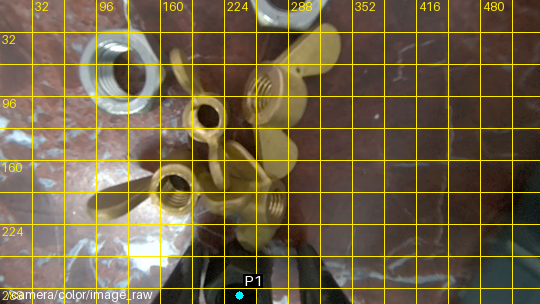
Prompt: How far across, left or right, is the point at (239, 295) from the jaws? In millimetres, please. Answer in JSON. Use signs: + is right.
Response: {"right_mm": -2}

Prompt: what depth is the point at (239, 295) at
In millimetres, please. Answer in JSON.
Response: {"result_mm": 91}

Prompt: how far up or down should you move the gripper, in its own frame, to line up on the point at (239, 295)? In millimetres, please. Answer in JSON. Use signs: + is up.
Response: {"up_mm": -9}

